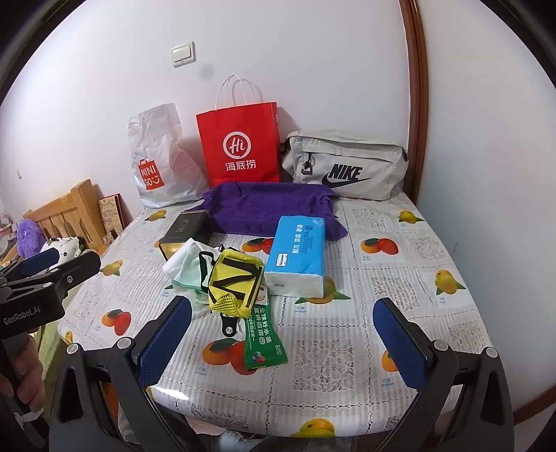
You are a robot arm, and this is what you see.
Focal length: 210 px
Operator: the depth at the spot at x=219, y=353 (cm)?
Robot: 26
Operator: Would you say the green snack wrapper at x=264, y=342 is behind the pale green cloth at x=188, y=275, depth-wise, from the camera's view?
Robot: no
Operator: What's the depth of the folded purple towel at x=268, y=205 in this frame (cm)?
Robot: 58
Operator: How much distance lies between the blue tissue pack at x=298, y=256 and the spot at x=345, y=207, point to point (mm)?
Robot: 292
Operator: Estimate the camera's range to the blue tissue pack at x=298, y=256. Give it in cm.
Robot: 33
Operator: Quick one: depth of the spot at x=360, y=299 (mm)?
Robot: 319
